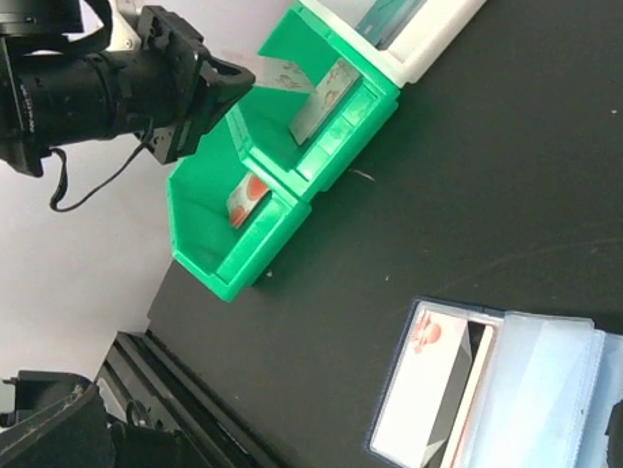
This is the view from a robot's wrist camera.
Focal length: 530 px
does the spot at column 463, row 437 sit closer to the lens than the spot at column 304, row 226 does
Return JSON.
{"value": true}
depth from camera for the spot at column 318, row 27
Report lengths in centimeters. Return JSON.
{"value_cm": 45.0}
Looking at this photo, what's the depth of the spot at column 86, row 203? Report lengths in centimeters. Return JSON.
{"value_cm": 71.3}
Check which of the spot at column 557, row 76 and the spot at column 290, row 429 is farther from the camera. Return JSON.
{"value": "spot at column 290, row 429"}
Estimate how far from the lens the spot at column 483, row 444 is. Report lengths in centimeters. Return JSON.
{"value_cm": 25.4}
Please determine how far apart the spot at column 304, row 226 and the spot at column 557, row 76 are. Report lengths in centimeters. Return JSON.
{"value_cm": 25.0}
